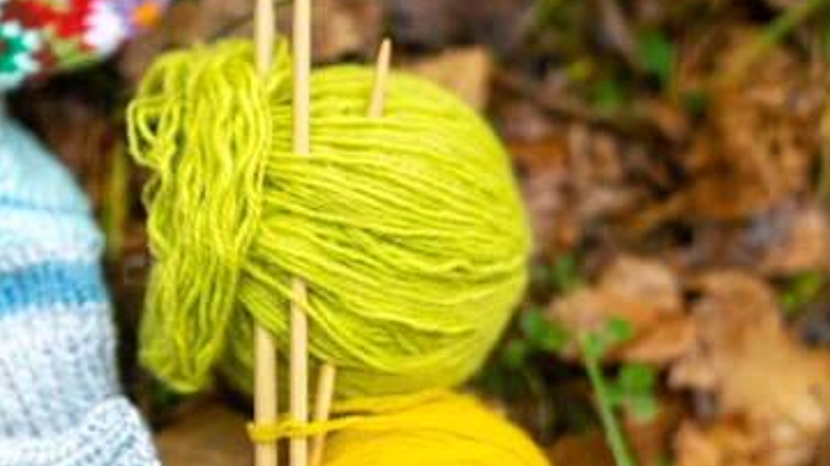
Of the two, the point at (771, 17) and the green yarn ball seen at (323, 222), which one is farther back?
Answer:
the point at (771, 17)
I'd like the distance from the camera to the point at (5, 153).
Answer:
Roughly 50.0 centimeters.
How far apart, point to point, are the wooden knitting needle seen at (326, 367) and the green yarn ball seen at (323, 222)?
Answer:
The distance is about 3.9 centimeters.
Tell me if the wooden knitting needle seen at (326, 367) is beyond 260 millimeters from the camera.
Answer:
yes
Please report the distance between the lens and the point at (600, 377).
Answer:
That's 53.8 centimeters.
